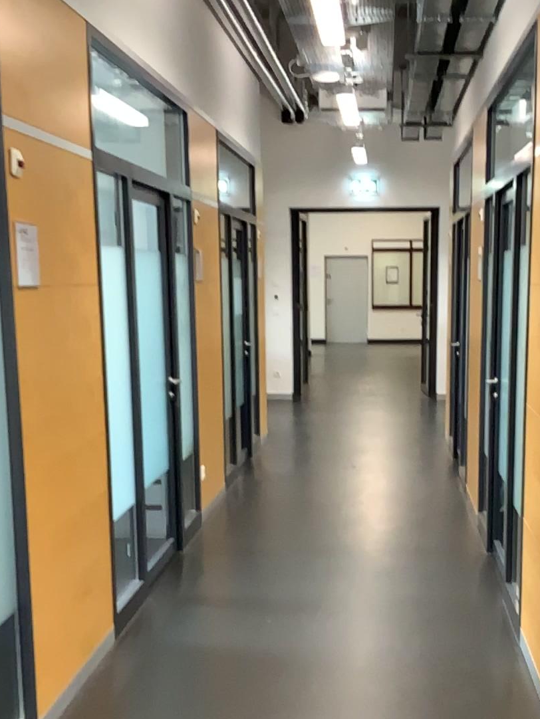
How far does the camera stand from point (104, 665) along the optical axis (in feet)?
14.0

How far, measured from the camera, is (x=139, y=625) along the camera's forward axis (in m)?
4.80

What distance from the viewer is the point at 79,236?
4242mm

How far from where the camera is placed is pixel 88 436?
4280 millimetres

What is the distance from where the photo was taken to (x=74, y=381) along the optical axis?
418 cm

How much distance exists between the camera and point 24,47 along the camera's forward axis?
384 centimetres

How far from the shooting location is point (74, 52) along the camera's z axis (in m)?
4.29

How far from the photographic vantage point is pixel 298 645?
4496 mm
